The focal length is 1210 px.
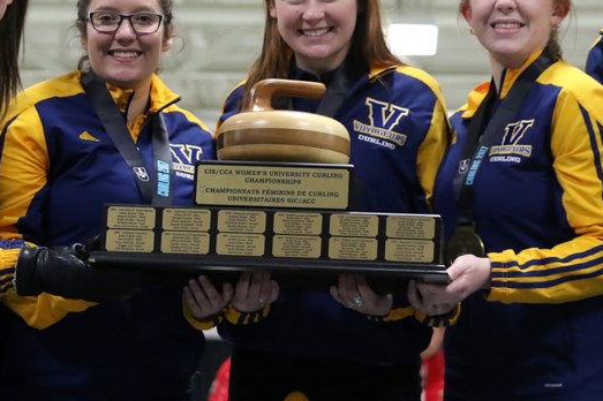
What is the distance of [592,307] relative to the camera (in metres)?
2.55

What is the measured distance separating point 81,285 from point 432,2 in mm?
11295

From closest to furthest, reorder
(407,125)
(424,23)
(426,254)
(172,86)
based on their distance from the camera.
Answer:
(426,254) < (407,125) < (424,23) < (172,86)

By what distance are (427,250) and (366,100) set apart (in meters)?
0.56

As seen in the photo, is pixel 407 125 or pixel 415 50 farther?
pixel 415 50

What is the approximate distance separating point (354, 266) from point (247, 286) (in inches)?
11.0

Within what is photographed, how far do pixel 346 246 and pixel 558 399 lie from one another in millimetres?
613

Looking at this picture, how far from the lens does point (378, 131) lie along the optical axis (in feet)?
8.67

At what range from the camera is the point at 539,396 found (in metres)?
2.51

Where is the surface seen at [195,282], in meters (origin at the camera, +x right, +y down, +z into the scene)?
(-0.22, 0.17, 2.48)

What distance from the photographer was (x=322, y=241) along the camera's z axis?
225cm

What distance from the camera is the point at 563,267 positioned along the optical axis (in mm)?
2433

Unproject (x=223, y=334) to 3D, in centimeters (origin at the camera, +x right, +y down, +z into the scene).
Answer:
(-17, 29, 265)

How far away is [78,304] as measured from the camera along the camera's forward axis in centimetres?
260

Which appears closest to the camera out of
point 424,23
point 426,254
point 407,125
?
point 426,254

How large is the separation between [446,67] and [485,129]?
12.6 meters

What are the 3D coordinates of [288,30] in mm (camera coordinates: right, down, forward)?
(-28, -380, 2700)

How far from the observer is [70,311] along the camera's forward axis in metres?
2.65

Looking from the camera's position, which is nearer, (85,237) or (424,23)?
(85,237)

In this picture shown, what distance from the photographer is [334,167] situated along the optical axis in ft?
7.51

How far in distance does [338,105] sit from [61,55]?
1263 cm

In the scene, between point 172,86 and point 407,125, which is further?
point 172,86

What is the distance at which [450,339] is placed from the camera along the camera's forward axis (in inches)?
106
